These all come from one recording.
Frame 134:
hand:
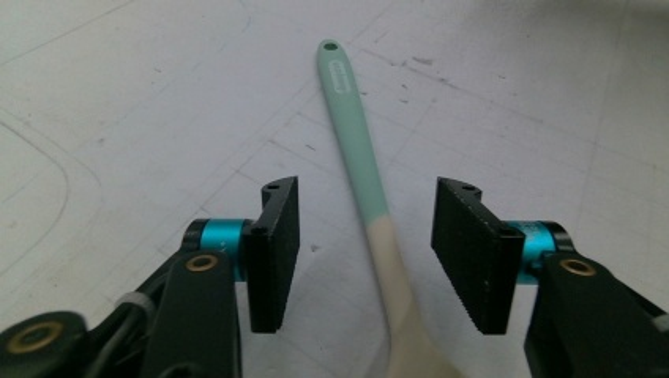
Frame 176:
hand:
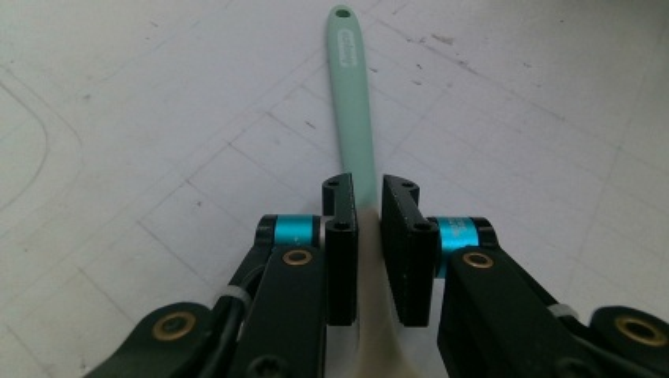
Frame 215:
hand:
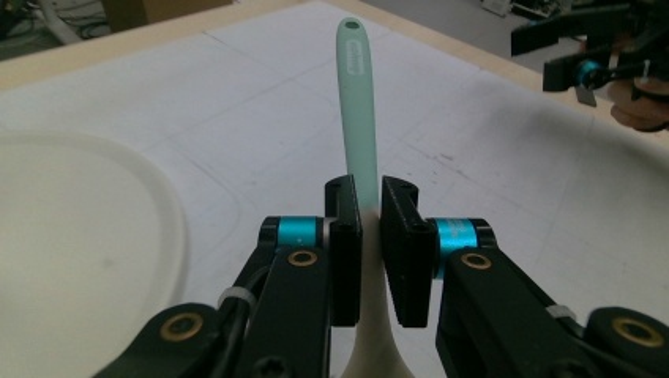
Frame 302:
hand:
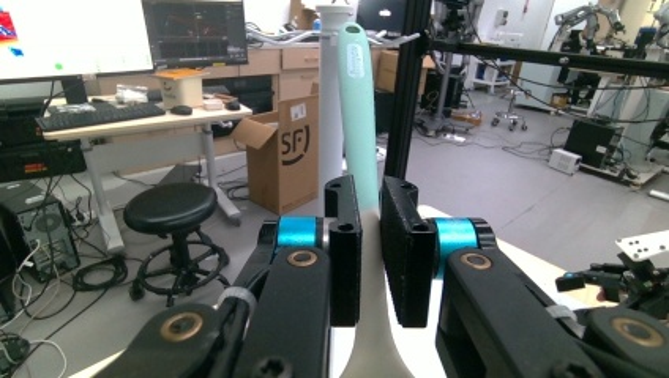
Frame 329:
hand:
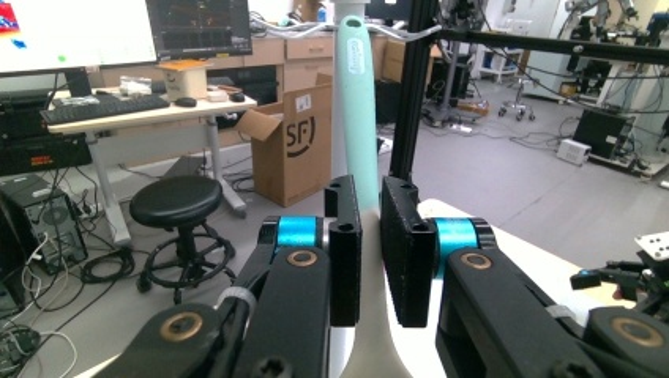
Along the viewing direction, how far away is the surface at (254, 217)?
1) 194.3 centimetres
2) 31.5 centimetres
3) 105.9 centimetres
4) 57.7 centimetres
1
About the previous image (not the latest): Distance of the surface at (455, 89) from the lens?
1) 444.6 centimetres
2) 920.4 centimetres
1
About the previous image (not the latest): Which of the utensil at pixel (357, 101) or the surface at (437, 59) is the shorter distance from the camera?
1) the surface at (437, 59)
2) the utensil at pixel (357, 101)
2
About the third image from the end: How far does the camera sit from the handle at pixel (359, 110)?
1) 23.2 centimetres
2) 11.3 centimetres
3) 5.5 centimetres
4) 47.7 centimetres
2
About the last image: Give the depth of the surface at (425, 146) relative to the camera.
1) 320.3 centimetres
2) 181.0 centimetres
1
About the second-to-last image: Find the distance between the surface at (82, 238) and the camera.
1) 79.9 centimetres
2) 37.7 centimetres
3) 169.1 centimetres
3
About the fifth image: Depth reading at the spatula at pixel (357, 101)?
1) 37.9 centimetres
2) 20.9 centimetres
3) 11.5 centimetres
3
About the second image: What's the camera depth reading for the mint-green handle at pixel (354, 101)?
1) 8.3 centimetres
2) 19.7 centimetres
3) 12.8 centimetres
3
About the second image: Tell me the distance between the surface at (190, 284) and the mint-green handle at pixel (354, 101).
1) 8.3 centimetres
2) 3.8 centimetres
1
